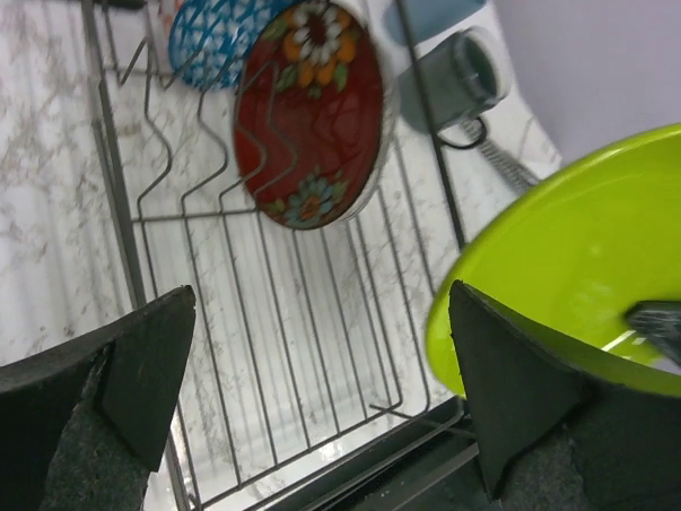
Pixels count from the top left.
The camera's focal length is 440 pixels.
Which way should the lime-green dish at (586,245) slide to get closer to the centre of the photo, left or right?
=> Left.
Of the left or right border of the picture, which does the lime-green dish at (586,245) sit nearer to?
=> Right.
